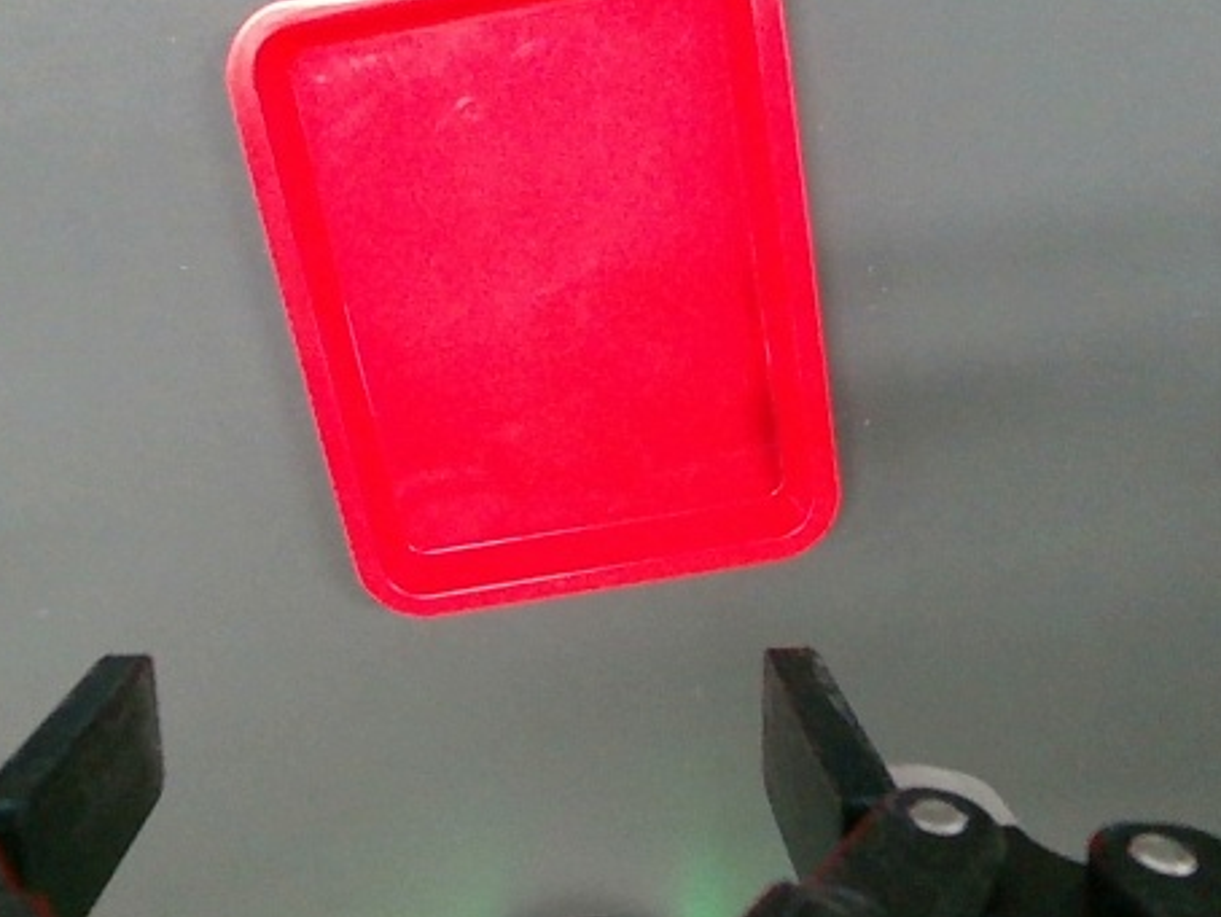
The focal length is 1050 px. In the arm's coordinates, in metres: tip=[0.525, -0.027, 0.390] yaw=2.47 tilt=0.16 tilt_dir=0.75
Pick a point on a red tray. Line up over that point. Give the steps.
Red tray: at (525, 160)
Where the gripper would land: (528, 259)
Gap right in the image ~ 0.000 m
Gap up in the image ~ 0.052 m
Image right, in the arm's axes = (cos(yaw), sin(yaw)) = (cos(2.47), sin(2.47)) = (-0.783, 0.622)
Image up, in the arm's axes = (-sin(yaw), cos(yaw)) = (-0.622, -0.783)
Move = gap right * image right + gap up * image up = 0.000 * (-0.783, 0.622) + 0.052 * (-0.622, -0.783) = (-0.032, -0.041) m
Goal = tip + move = (0.525, -0.027) + (-0.032, -0.041) = (0.493, -0.068) m
Distance to move = sqrt((-0.032)**2 + (-0.041)**2) = 0.052 m
Lined up to begin with (within 0.02 m)? 0.052 >= 0.02, so no
